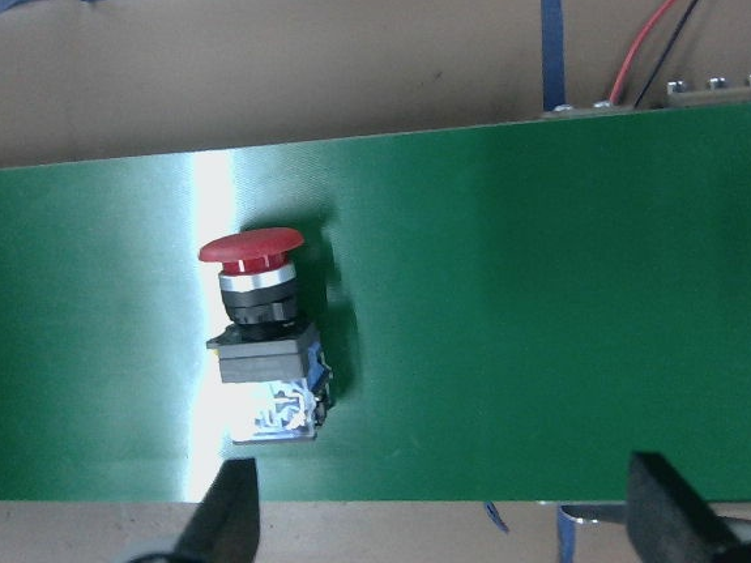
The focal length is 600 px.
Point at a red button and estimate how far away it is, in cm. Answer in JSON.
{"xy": [254, 250], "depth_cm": 22.2}
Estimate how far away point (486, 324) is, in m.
0.240
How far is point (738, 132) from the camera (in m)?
0.219
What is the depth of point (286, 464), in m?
0.256
